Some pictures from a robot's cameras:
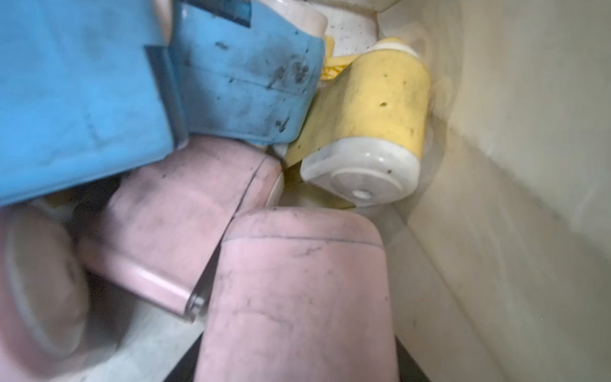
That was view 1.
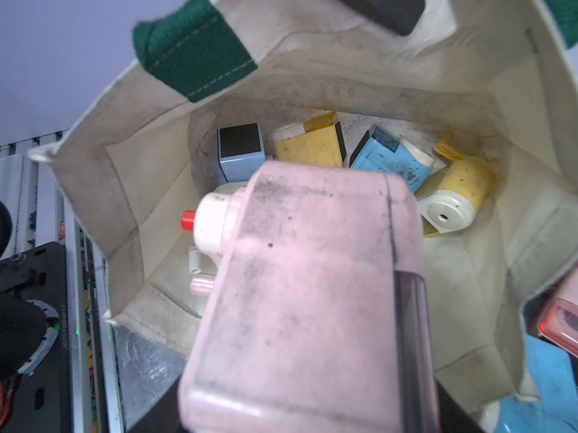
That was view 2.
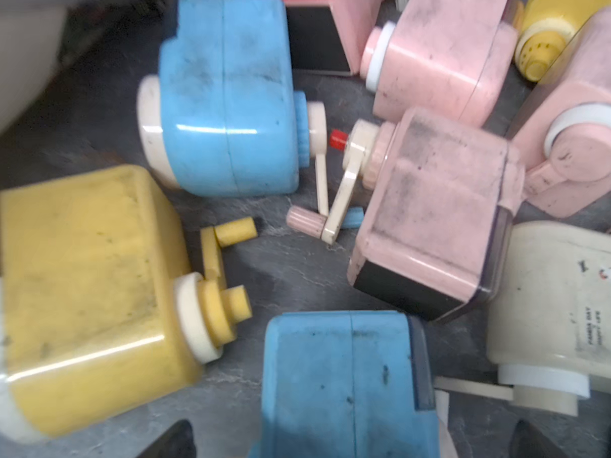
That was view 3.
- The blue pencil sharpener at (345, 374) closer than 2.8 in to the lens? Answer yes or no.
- no
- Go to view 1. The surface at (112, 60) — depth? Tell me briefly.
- Close to 2.5 in.
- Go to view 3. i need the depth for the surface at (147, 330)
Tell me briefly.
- The depth is 4.8 in.
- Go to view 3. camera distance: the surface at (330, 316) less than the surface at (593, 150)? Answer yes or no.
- yes
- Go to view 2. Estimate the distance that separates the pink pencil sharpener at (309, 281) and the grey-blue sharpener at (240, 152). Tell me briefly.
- My estimate is 8.6 in.
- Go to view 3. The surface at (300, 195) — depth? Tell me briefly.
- Looks like 7.7 in.
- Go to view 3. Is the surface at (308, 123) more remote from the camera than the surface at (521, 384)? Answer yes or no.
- yes
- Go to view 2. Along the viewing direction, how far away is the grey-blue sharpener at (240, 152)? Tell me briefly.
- Depth: 10.3 in.
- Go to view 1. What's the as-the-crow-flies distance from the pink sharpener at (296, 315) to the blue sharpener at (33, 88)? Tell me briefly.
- Just about 3.0 in.
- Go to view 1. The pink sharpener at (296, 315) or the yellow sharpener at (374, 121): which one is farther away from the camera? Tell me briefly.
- The yellow sharpener is further away.
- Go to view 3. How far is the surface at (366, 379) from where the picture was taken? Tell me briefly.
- Estimated at 4.0 in.
